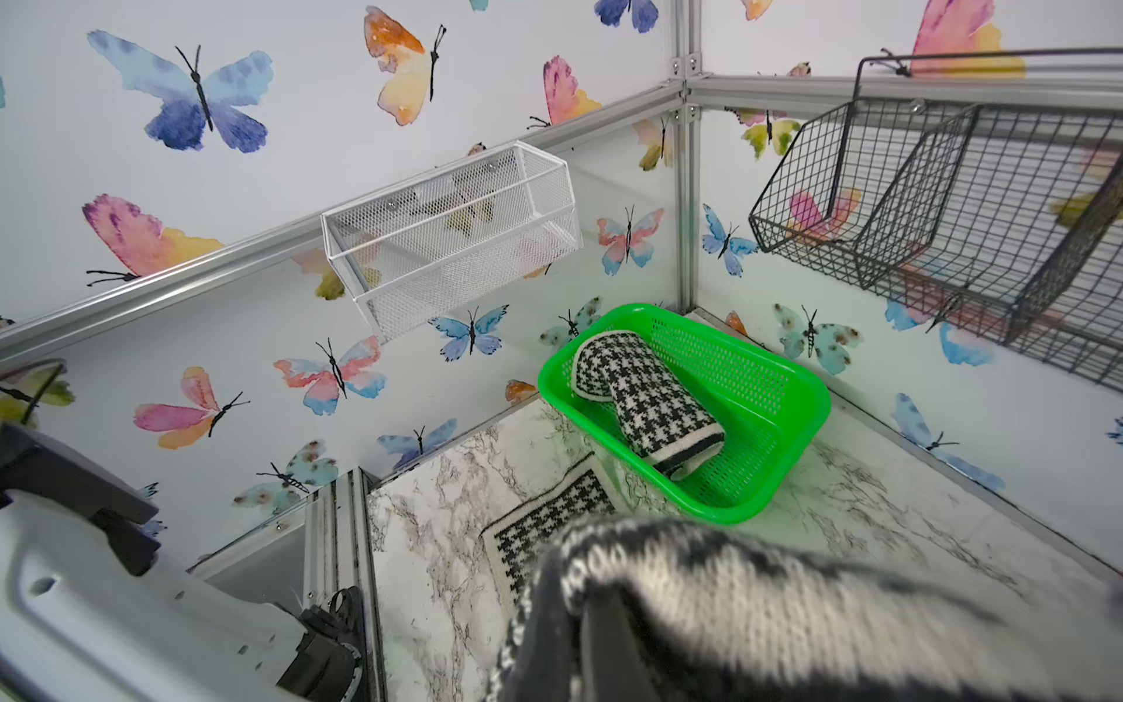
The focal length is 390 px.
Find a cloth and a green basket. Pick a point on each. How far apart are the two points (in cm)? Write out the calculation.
Cloth: pixel (668, 427), depth ≈ 52.8 cm
Green basket: pixel (766, 398), depth ≈ 59.0 cm
Offset in the image plane ≈ 16.6 cm
Depth offset = 59.0 - 52.8 = 6.2 cm
Distance = √(offset in the image plane² + depth offset²) = √(16.6² + 6.2²) = 17.7 cm
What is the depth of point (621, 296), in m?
0.813
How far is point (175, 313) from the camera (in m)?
0.481
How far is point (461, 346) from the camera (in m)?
0.697
